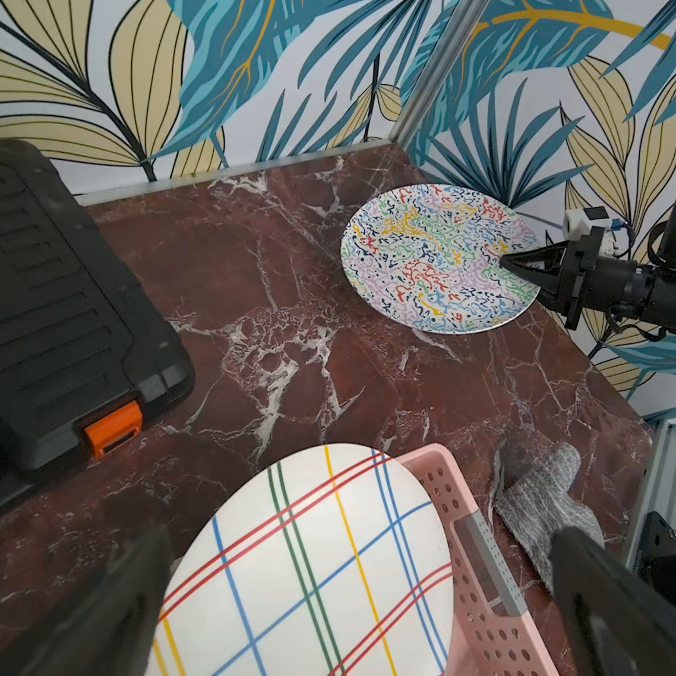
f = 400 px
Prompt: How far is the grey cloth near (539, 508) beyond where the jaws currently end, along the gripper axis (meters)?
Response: 0.245 m.

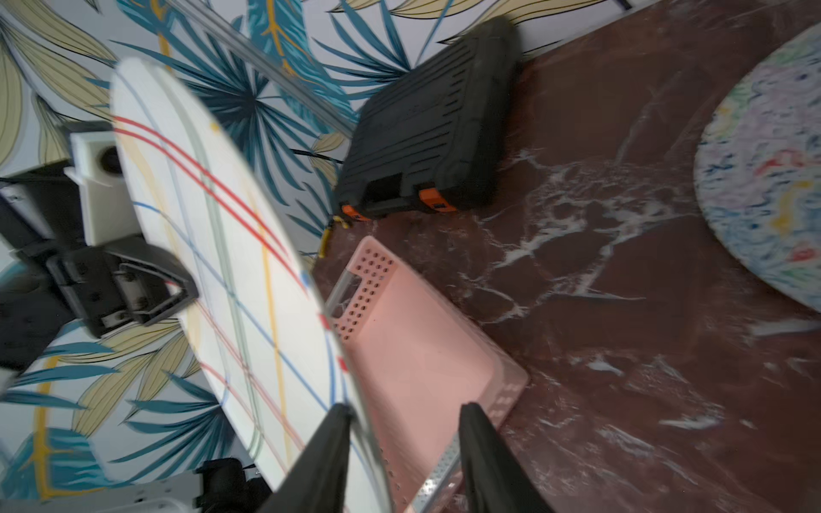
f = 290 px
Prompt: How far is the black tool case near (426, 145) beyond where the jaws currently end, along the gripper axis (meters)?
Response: 0.398 m.

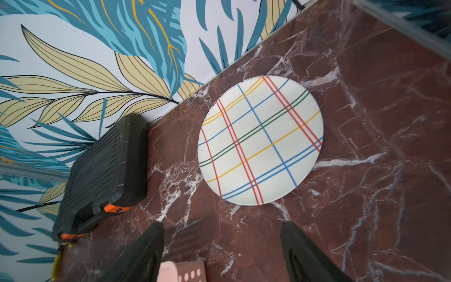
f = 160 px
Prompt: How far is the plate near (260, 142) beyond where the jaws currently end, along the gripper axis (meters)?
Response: 0.213 m.

